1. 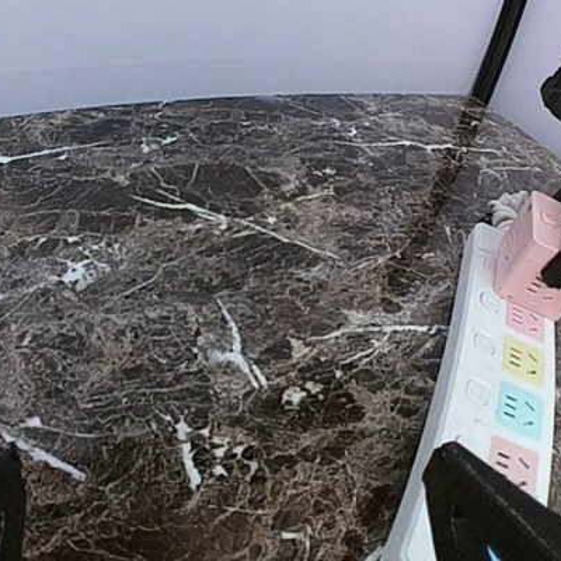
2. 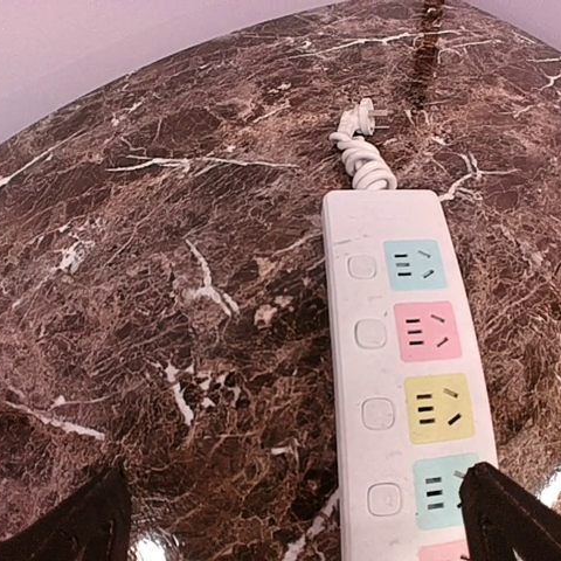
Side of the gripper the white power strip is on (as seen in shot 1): right
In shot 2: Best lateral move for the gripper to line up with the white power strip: right.
